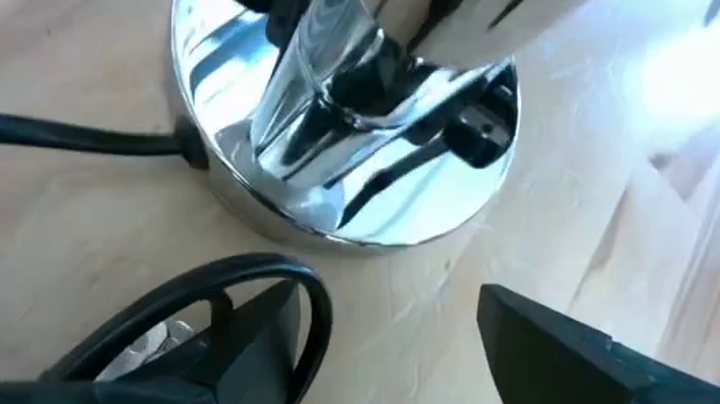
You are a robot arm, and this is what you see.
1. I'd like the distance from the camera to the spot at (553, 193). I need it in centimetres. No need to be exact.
16
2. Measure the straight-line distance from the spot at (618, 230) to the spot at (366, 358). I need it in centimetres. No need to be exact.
11
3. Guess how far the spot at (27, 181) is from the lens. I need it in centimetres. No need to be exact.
9
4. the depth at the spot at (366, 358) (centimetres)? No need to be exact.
12
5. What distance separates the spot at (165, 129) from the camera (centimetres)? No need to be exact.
11
